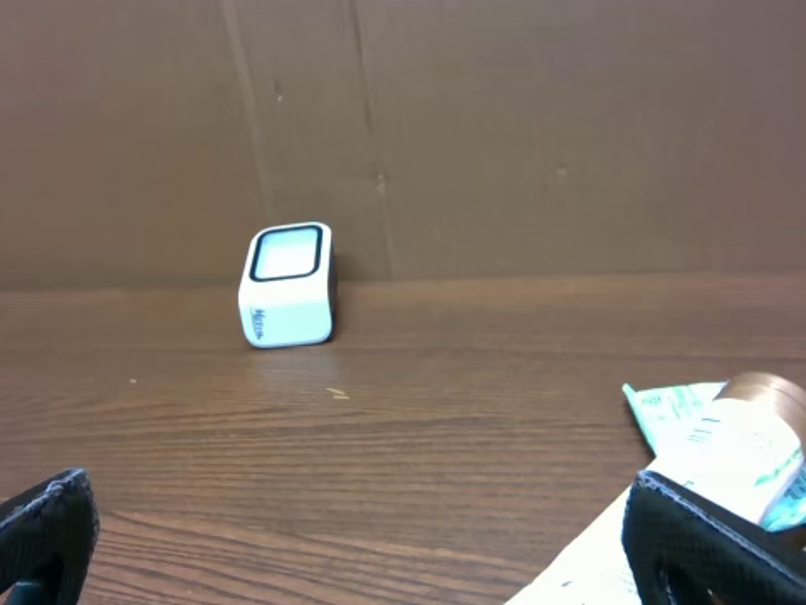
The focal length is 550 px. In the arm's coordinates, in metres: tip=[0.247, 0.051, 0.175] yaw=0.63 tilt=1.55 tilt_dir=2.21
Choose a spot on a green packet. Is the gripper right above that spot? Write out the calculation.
Green packet: at (667, 405)
Going straight down, the gripper lands: below the image
Error right in the image ≈ 0.178 m
Error up in the image ≈ 0.222 m
Image right, in the arm's axes = (cos(yaw), sin(yaw)) = (cos(0.63), sin(0.63)) = (0.808, 0.589)
Image up, in the arm's axes = (-sin(yaw), cos(yaw)) = (-0.589, 0.808)
Move = error right * image right + error up * image up = 0.178 * (0.808, 0.589) + 0.222 * (-0.589, 0.808) = (0.013, 0.284) m
Target = tip + move = (0.247, 0.051) + (0.013, 0.284) = (0.260, 0.335) m
Length of the move = sqrt(0.013^2 + 0.284^2) = 0.284 m
Lined up (within 0.02 m)? 0.284 >= 0.02, so no
